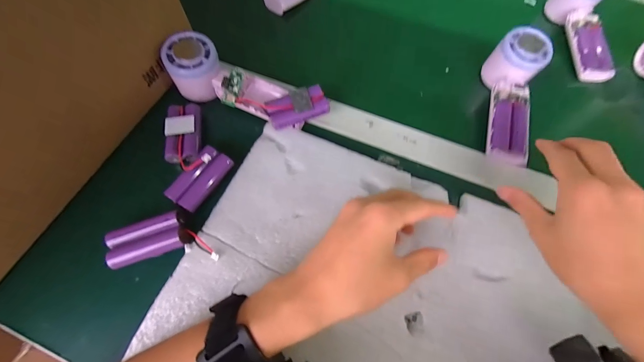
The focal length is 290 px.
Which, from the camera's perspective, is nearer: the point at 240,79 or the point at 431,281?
the point at 431,281

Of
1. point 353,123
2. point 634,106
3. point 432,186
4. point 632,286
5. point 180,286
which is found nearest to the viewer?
point 632,286

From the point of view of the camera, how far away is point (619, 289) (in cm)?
18.2

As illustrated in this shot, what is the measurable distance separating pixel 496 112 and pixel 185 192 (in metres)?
0.35

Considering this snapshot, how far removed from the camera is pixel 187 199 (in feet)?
0.93

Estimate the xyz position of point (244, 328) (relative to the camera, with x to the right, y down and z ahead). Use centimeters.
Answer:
(-5.0, 9.5, 18.5)

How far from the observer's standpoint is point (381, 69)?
460 mm

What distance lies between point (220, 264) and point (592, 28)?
1.827 ft

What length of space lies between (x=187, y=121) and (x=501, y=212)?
13.54 inches

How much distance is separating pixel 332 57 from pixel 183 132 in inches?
9.75

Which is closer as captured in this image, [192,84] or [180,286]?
[180,286]

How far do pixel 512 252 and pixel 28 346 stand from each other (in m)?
0.77

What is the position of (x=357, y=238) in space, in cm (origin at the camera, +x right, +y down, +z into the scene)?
(2.5, 4.0, 19.8)

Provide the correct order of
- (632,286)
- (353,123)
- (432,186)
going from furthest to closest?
1. (353,123)
2. (432,186)
3. (632,286)

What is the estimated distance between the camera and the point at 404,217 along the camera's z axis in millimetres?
206

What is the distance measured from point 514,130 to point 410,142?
0.375 ft

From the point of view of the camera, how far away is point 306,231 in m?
0.28

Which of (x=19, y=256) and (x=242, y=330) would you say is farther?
(x=19, y=256)

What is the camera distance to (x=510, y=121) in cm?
32.5

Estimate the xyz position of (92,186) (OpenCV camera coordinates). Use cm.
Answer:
(-24.3, 0.6, 30.2)

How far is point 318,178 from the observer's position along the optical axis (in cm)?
30.0

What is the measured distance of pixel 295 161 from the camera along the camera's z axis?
1.004 ft

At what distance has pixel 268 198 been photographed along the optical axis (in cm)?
28.7
